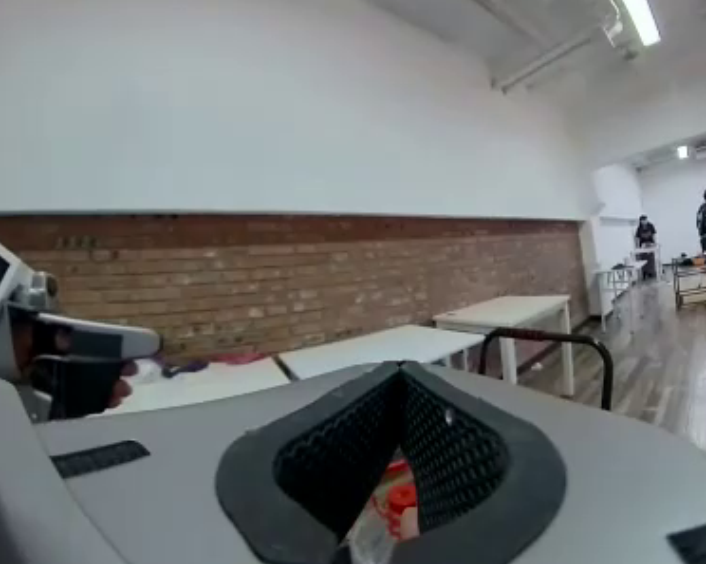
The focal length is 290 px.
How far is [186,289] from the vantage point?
1.253m

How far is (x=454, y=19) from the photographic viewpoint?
5.477 ft

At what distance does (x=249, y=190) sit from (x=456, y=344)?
3.763ft

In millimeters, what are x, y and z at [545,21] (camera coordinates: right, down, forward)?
(1783, -2430, 1639)

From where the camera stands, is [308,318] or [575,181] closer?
[308,318]

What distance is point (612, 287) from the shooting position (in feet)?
9.951

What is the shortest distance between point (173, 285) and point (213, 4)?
1.482 meters

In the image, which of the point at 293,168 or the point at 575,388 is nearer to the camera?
the point at 293,168

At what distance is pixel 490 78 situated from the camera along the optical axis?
2.115 meters

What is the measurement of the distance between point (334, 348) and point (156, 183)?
1.094 metres

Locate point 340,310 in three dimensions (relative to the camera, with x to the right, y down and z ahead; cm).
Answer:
(-6.8, 15.5, 158.2)

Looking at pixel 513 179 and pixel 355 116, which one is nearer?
pixel 355 116

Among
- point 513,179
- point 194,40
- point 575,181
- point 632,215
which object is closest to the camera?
point 194,40

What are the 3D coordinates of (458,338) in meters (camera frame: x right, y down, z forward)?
(0.481, 0.276, 1.289)

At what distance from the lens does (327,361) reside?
48.90 inches

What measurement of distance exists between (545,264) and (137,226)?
3.284 m

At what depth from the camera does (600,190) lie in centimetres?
288.7

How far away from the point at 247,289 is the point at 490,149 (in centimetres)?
208.7

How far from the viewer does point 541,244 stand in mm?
2566

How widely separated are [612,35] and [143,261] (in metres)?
3.492

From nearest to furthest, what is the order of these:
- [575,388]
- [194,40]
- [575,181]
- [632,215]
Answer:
[194,40]
[575,388]
[575,181]
[632,215]

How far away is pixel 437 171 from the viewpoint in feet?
5.722

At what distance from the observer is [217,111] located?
3.784ft
